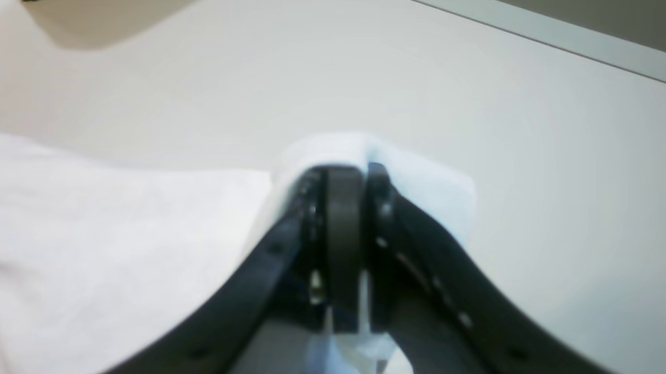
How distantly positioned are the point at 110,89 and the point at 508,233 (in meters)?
0.394

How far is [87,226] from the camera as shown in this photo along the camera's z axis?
327 mm

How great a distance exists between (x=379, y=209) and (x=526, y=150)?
307 millimetres

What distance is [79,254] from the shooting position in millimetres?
314

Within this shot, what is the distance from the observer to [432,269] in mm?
75

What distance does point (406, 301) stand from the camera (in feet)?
0.272

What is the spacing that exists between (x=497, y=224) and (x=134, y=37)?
42.8cm

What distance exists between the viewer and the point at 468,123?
376 mm

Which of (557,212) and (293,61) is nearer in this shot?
(557,212)

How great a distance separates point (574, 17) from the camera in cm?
46.2

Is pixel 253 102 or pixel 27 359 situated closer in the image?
pixel 27 359

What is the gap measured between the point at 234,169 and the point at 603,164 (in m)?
0.328

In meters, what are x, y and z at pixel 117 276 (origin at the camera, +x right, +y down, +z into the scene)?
(-0.152, 0.065, 0.302)

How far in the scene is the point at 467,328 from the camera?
0.060 meters

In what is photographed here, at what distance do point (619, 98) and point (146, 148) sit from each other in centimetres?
46.4

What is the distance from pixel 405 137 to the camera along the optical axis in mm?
367

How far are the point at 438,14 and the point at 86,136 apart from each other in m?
0.401

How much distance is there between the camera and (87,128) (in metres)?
0.391

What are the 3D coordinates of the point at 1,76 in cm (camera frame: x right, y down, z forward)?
(-32.2, -10.7, 44.0)

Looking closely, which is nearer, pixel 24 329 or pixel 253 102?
pixel 24 329

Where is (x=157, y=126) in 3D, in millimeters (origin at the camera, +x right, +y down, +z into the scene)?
(-157, -53, 389)
